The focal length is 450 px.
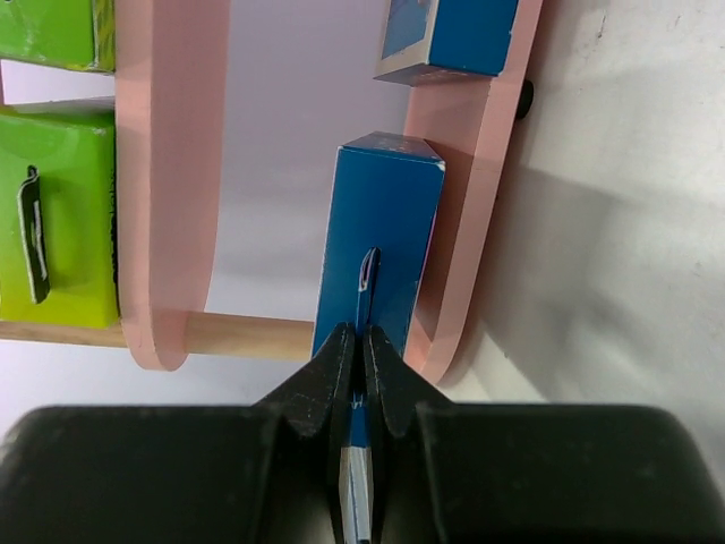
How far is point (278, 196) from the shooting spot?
1.681 ft

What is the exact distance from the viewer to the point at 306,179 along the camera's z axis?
0.51 meters

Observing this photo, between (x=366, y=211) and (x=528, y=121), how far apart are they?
12.8cm

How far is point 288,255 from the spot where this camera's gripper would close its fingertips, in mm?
402

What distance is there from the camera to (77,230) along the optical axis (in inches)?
7.73

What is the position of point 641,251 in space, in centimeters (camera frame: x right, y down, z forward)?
(8.9, -0.6, 14.0)

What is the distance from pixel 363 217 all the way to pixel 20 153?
0.488 feet

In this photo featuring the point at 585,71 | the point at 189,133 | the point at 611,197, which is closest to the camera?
the point at 611,197

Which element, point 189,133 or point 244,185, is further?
point 244,185

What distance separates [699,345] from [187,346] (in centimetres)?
28.6

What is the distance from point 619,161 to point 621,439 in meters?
0.15

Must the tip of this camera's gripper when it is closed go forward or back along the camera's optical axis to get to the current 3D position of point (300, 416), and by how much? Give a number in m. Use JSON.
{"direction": "back", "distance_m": 0.076}

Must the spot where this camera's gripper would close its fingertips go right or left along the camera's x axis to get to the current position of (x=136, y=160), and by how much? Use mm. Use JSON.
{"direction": "left", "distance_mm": 98}

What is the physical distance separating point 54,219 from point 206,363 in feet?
1.40

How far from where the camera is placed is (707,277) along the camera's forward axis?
0.383 feet

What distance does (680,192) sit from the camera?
128 mm

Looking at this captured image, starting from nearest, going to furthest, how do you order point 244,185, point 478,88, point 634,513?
point 634,513
point 478,88
point 244,185

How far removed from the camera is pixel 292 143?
0.49 m

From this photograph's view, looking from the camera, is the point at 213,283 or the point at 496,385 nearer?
the point at 496,385

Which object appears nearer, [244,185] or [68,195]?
[68,195]

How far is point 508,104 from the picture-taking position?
0.21m

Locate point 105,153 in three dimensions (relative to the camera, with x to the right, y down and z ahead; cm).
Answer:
(-11.1, -5.1, 19.2)

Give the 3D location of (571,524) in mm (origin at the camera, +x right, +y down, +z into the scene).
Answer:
(14, 16, 28)

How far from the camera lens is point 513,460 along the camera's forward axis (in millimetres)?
31

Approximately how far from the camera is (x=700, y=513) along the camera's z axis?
28 millimetres

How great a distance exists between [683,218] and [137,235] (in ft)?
0.71

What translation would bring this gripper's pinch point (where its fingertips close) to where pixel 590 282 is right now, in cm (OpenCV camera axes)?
(8.8, -1.4, 1.4)
